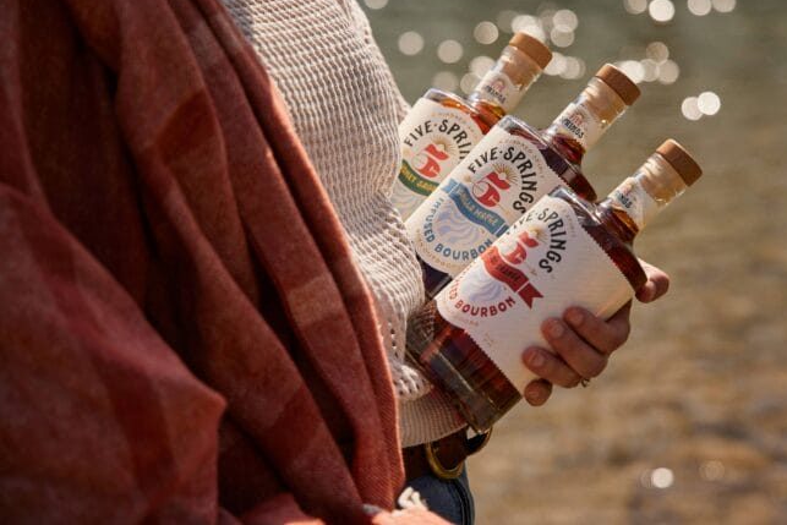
Q1. What's the minimum gripper opening that fits around the bourbon bottle near (542,284) in m?
A1. About 0.09 meters, judging by the image.

Q2. depth of the belt buckle
Use m.
A2. That's 1.34 meters.

Q3. What would a ruler say the bourbon bottle near (542,284) is, lengthwise in m?
A3. Around 0.23 meters, longest side.

